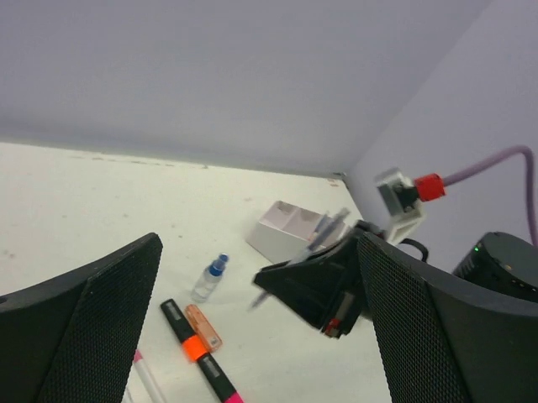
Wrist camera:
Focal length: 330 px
How deep is the blue-capped bottle @ (212, 276) relative to the fingertips, in the gripper's pointing direction? Measure in cm. Return JSON.
Answer: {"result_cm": 17.8}
Which way should I jog the tool to line it up with the blue-capped bottle @ (212, 276), left or right? Return JSON.
Answer: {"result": "left"}
